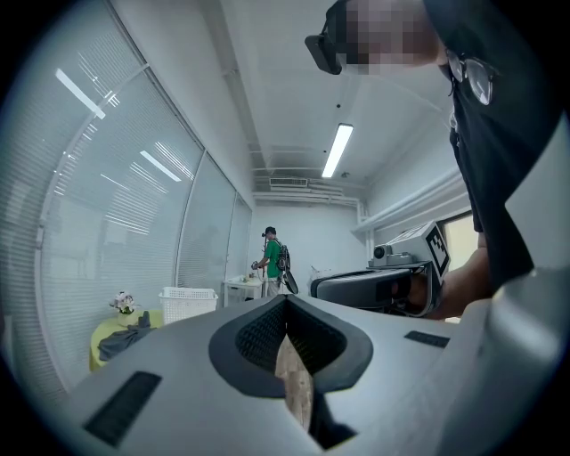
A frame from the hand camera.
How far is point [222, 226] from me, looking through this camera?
The depth is 77.1 in.
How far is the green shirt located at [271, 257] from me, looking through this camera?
The depth is 91.4 in.
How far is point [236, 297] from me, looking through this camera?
The depth is 91.8 in.
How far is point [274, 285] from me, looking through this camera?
The depth is 88.8 in.
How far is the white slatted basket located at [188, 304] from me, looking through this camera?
The depth is 25.6 in.
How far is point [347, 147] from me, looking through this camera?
The depth is 91.5 in.
